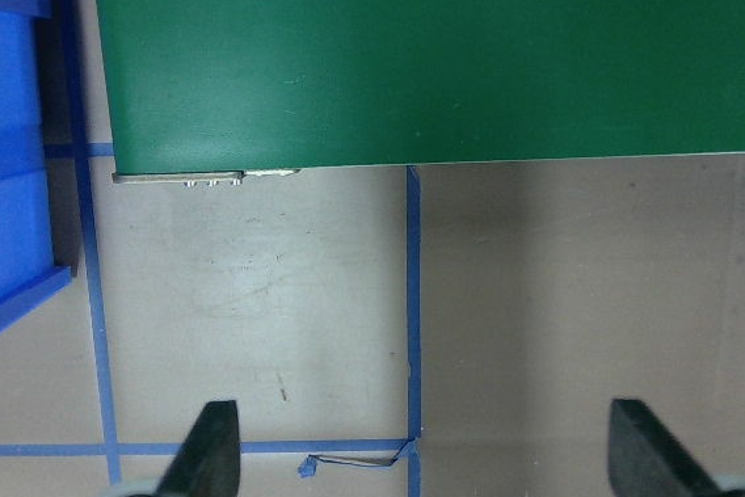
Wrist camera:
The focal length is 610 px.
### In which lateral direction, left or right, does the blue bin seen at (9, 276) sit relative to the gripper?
left

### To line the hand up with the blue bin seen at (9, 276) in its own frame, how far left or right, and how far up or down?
254 millimetres left, 22 millimetres down

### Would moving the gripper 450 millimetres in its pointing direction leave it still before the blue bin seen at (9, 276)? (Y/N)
N

